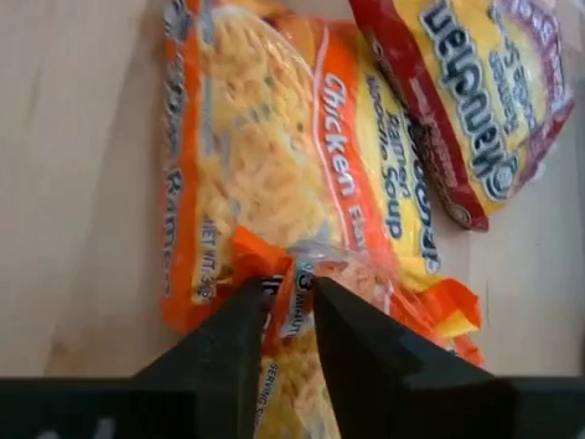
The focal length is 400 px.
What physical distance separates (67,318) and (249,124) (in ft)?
0.257

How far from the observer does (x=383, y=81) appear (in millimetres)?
166

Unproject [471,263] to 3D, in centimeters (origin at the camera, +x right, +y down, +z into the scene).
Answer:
(9.2, 2.3, 21.5)

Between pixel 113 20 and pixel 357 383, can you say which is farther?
pixel 113 20

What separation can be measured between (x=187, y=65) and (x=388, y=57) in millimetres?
77

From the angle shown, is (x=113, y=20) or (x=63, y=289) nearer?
(x=63, y=289)

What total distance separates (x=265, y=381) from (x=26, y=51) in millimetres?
126

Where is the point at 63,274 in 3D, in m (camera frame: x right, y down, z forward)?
(-0.069, 0.017, 0.114)

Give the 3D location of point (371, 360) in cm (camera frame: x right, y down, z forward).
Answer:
(1.3, 2.4, 7.0)

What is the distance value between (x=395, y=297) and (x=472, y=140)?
0.087 meters

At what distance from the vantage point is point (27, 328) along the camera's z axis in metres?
0.106

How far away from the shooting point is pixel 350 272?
117mm

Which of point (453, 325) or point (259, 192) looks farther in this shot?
point (453, 325)

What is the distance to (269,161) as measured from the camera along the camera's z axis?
0.113 meters

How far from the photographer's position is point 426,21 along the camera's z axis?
149 millimetres

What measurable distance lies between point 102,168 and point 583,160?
12.58 inches

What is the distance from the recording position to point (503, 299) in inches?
8.77

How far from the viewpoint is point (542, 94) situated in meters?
0.183

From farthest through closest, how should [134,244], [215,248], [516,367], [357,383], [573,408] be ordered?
[516,367] → [134,244] → [215,248] → [357,383] → [573,408]

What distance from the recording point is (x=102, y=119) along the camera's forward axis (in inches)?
5.11

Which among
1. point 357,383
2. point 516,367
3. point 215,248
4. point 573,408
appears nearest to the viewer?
point 573,408

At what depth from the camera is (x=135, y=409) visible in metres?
0.033

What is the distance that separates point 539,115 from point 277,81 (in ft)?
0.428
